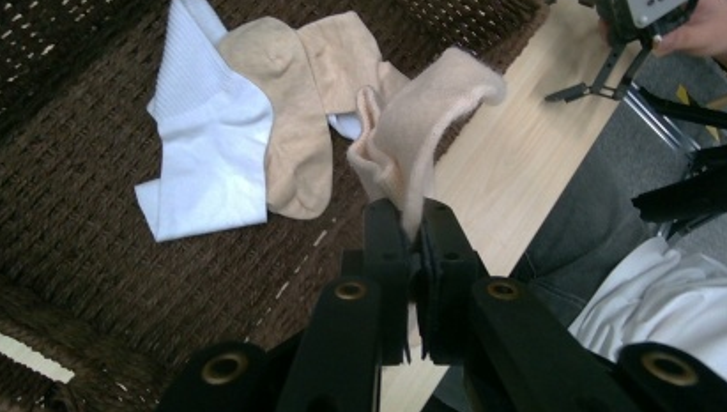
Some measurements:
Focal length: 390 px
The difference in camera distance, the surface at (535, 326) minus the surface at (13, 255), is -0.219 m.
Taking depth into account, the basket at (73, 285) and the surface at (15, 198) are 0.075 m apart.
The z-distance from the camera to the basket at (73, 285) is 0.287 m.
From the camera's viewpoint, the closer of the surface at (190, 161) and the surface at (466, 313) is the surface at (466, 313).
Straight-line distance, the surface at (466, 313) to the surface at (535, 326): 0.020 m.
